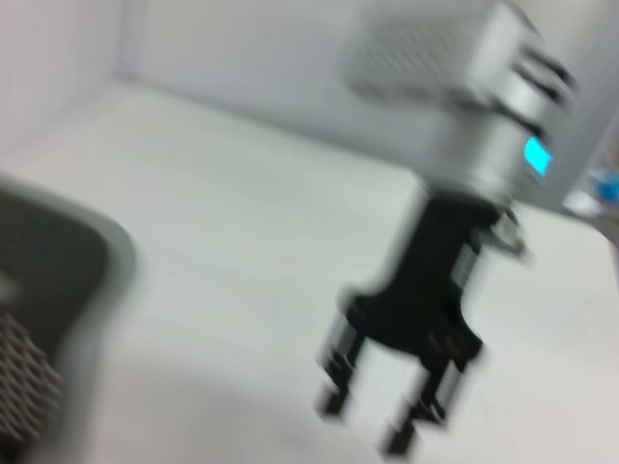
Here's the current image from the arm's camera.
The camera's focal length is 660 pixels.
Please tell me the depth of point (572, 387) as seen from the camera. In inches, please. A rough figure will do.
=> 22 in.
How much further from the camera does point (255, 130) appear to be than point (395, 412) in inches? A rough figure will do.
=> 12 in.
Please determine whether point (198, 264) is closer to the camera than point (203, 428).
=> Nope.
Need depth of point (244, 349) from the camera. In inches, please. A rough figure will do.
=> 20 in.
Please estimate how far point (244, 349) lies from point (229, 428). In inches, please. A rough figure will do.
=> 3 in.
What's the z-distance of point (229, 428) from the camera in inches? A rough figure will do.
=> 17 in.
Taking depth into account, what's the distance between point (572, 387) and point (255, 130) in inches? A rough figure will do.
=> 18 in.
